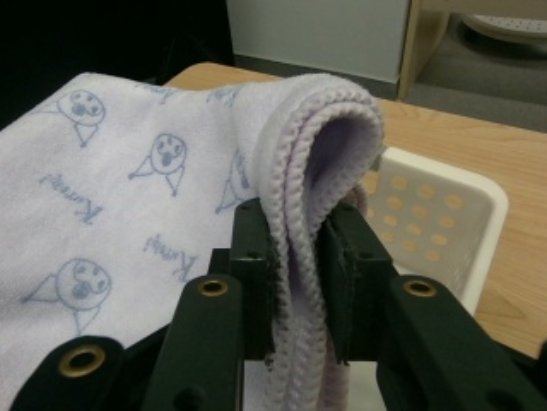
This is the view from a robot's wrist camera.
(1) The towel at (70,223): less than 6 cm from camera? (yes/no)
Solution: No.
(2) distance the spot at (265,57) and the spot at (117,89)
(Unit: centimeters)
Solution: 142.4 cm.
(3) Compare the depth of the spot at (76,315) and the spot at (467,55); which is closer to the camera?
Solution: The spot at (76,315).
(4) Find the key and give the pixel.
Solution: I'd need a view that shows the key, and this one doesn't.
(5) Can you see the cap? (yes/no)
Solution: No.
